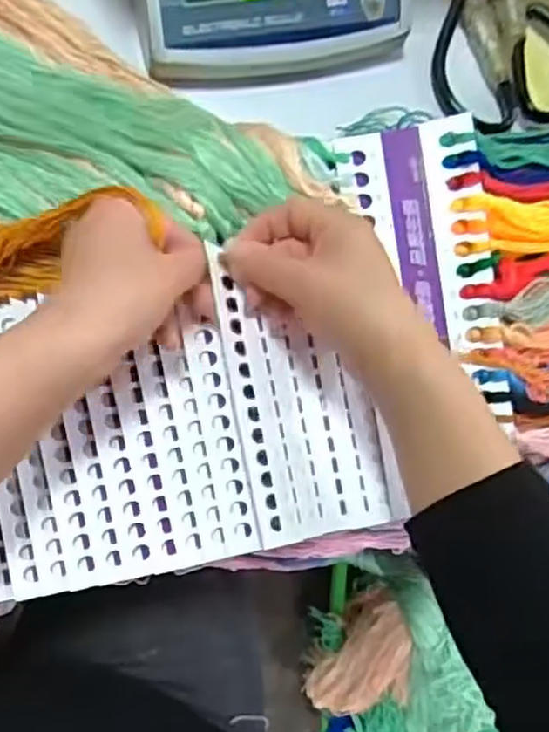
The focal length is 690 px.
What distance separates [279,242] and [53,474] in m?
0.193

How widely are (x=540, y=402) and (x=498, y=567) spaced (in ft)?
0.491

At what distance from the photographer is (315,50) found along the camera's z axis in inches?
21.60

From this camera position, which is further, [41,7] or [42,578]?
[41,7]

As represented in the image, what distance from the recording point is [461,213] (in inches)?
18.82

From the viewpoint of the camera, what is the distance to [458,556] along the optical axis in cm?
37.3

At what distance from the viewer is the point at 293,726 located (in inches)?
41.83

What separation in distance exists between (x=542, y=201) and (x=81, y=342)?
0.312 m

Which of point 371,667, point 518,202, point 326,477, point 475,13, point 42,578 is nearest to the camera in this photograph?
point 42,578

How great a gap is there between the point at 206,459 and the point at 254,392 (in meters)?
0.050

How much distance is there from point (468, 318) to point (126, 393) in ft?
0.726

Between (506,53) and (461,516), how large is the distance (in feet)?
1.235

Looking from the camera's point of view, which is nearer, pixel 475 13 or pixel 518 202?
pixel 518 202

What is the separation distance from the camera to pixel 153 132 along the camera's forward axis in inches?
17.72

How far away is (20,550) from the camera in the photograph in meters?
0.388

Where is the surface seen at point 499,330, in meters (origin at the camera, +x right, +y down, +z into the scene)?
(0.138, -0.016, 0.464)

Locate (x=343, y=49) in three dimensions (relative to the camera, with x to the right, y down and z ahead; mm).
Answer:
(44, -212, 555)

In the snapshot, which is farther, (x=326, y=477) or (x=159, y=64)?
(x=159, y=64)

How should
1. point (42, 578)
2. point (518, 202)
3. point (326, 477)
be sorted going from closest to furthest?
point (42, 578), point (326, 477), point (518, 202)

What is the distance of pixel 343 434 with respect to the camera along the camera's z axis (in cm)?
44.9

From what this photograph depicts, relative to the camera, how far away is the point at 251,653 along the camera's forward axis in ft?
1.934

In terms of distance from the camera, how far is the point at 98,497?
40.2 cm

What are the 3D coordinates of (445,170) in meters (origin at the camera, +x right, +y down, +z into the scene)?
(0.103, -0.114, 0.484)
